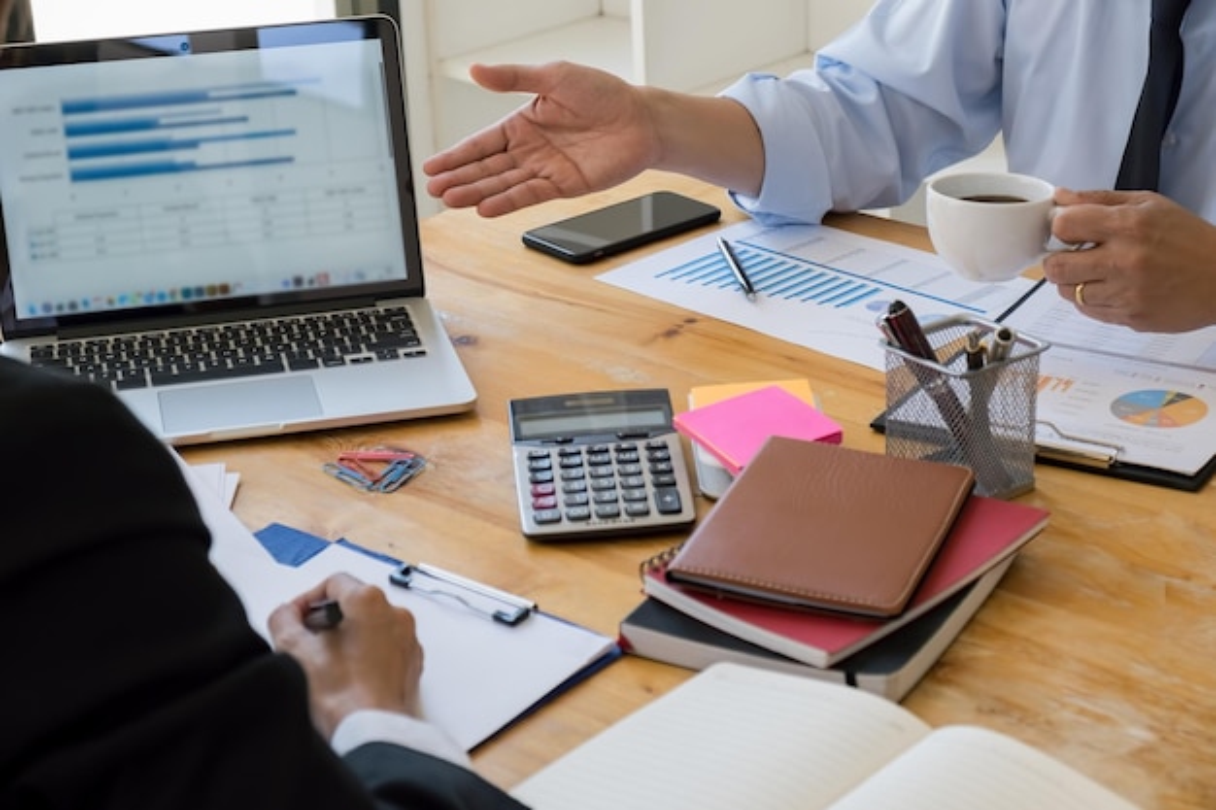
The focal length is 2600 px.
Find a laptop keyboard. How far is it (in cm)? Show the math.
Pixel: (236, 350)
Endpoints: (33, 362), (414, 335)
Size in pixels = sqrt((414 - 33)^2 + (362 - 335)^2) = 382 px
Actual size ≈ 25.2 cm
Depth = focal length * actual size / size in pixels = 2600 * 25.2 / 382 = 171.5 cm
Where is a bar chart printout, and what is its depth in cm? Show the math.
Pixel: (812, 284)
Endpoints: (599, 276), (1030, 288)
Size in pixels = sqrt((1030 - 599)^2 + (288 - 276)^2) = 431 px
Actual size ≈ 30.3 cm
Depth = focal length * actual size / size in pixels = 2600 * 30.3 / 431 = 182.8 cm
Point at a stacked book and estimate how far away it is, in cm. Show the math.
Pixel: (830, 568)
Endpoints: (620, 626), (1044, 525)
Size in pixels = sqrt((1044 - 620)^2 + (626 - 525)^2) = 436 px
Actual size ≈ 23.5 cm
Depth = focal length * actual size / size in pixels = 2600 * 23.5 / 436 = 140.1 cm
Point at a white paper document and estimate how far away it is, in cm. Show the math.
Pixel: (447, 630)
Endpoints: (195, 494), (560, 684)
Size in pixels = sqrt((560 - 195)^2 + (684 - 494)^2) = 411 px
Actual size ≈ 22.3 cm
Depth = focal length * actual size / size in pixels = 2600 * 22.3 / 411 = 141.1 cm
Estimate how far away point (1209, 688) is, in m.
1.360
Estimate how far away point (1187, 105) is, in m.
1.954
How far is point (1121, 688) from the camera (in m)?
1.364
